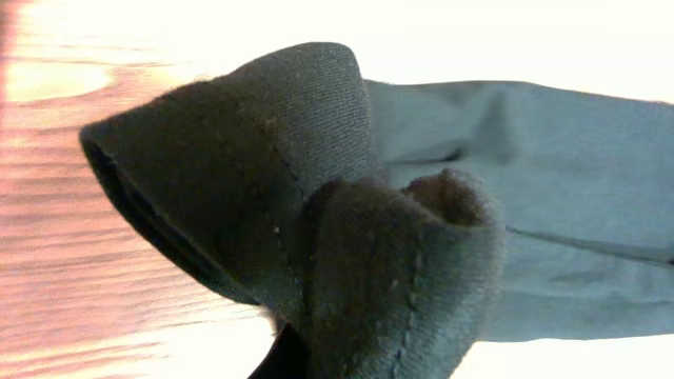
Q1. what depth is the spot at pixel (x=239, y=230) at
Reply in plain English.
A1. The spot at pixel (x=239, y=230) sits about 7 centimeters away.

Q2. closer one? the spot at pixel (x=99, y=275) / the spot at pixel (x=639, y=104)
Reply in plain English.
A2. The spot at pixel (x=99, y=275).

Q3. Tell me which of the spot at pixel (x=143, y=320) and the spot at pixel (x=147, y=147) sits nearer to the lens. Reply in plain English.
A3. Going with the spot at pixel (x=147, y=147).

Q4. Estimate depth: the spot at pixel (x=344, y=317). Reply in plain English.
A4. Maybe 6 centimeters.

